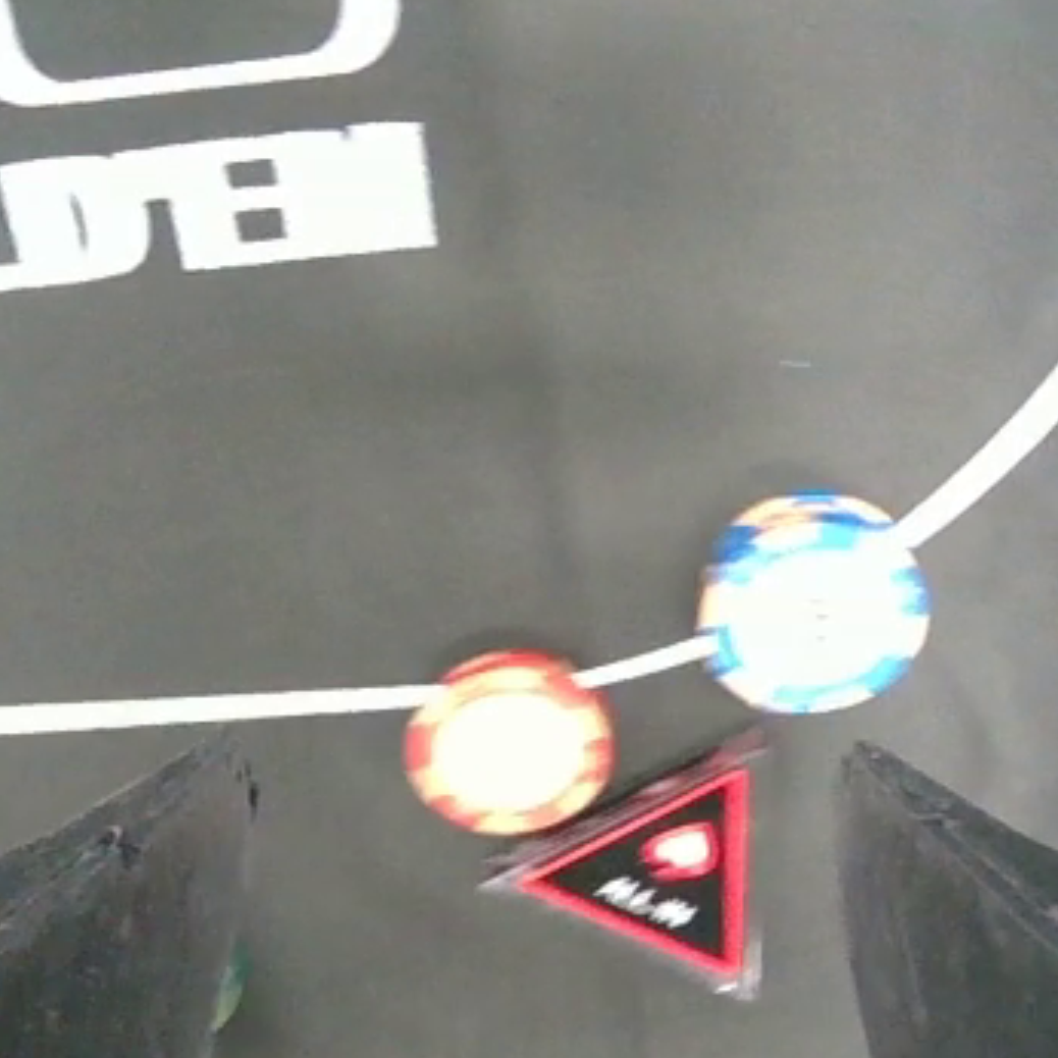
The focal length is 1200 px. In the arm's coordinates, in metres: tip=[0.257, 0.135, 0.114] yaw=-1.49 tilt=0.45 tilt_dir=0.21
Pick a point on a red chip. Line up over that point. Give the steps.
Red chip: pixel (509, 750)
Spot straight below the gripper: (572, 504)
Offset right in the image ≈ -0.012 m
Offset up in the image ≈ -0.050 m
Image right, in the arm's axes = (cos(yaw), sin(yaw)) = (cos(-1.49), sin(-1.49)) = (0.081, -0.997)
Image up, in the arm's axes = (-sin(yaw), cos(yaw)) = (0.997, 0.081)
Move = offset right × image right + offset up × image up = -0.012 × (0.081, -0.997) + (-0.050) × (0.997, 0.081) = (-0.051, 0.008) m
Target = tip + move = (0.257, 0.135) + (-0.051, 0.008) = (0.206, 0.143) m
Distance to move = √((-0.051)² + 0.008²) = 0.052 m
Already lined up (within 0.02 m)? 0.052 ≥ 0.02, so no
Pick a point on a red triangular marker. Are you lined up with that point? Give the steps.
Red triangular marker: pixel (652, 866)
Spot straight below the gripper: (572, 504)
Offset right in the image ≈ 0.019 m
Offset up in the image ≈ -0.083 m
Image right, in the arm's axes = (cos(yaw), sin(yaw)) = (cos(-1.49), sin(-1.49)) = (0.081, -0.997)
Image up, in the arm's axes = (-sin(yaw), cos(yaw)) = (0.997, 0.081)
Move = offset right × image right + offset up × image up = 0.019 × (0.081, -0.997) + (-0.083) × (0.997, 0.081) = (-0.081, -0.026) m
Target = tip + move = (0.257, 0.135) + (-0.081, -0.026) = (0.176, 0.109) m
Distance to move = √((-0.081)² + (-0.026)²) = 0.085 m
Lined up (within 0.02 m)? 0.085 ≥ 0.02, so no
